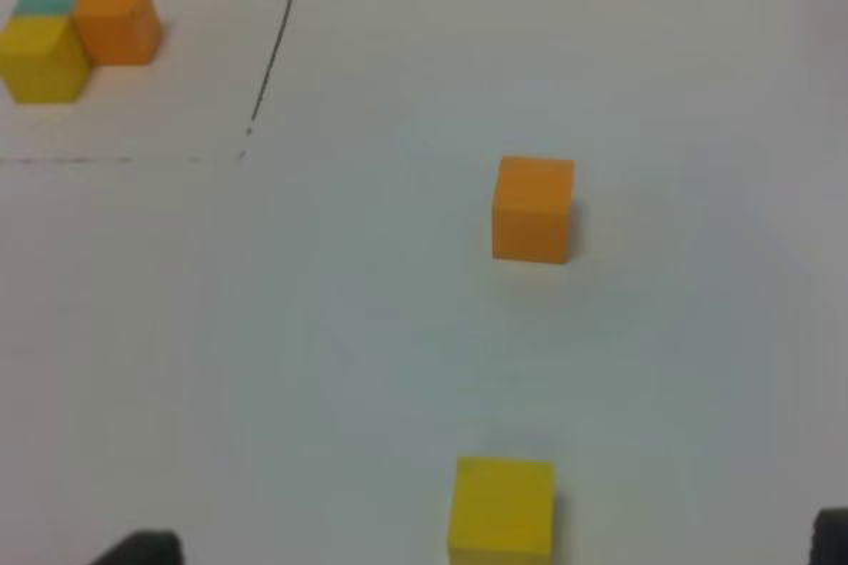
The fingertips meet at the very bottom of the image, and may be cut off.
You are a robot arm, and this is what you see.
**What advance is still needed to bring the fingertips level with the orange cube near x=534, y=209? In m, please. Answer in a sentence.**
The axial distance from the jaws to the orange cube near x=534, y=209 is 0.264 m.

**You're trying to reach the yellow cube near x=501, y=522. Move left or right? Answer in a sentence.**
To line up with the yellow cube near x=501, y=522, the gripper must shift right.

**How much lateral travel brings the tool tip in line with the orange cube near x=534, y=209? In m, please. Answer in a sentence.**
The left/right displacement of the orange cube near x=534, y=209 relative to the tool tip is 0.037 m right.

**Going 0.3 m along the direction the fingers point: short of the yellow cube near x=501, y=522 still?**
No

